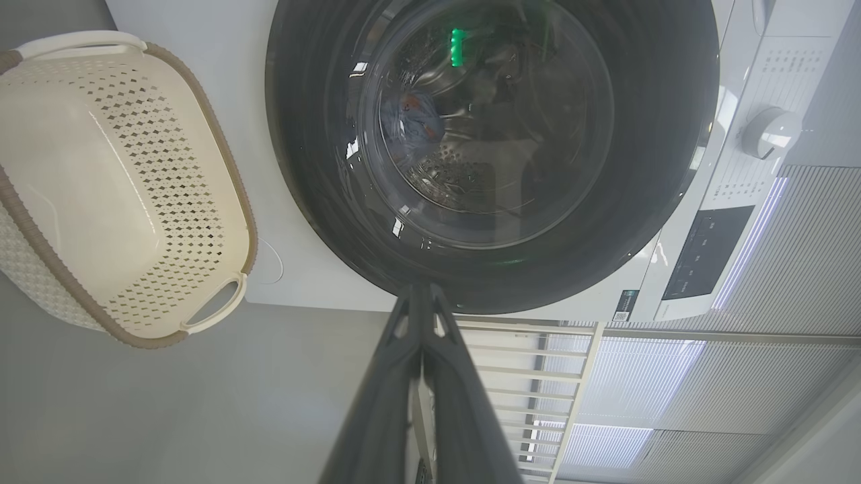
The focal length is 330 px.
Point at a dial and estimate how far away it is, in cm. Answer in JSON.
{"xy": [769, 130], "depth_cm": 32.7}
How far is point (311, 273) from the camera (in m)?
0.537
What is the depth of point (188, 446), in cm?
49.6
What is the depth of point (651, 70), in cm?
30.4
